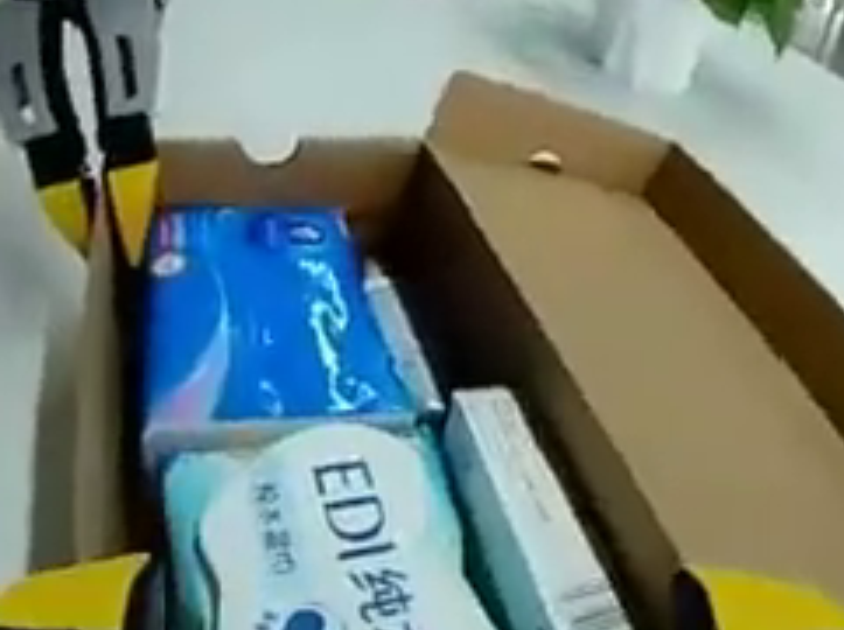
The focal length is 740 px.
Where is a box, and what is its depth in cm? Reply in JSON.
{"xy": [719, 418], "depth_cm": 25.7}
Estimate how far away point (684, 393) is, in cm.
26.3
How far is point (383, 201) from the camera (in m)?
0.378
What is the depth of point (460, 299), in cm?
32.1
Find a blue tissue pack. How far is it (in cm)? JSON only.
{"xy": [267, 341], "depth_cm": 27.7}
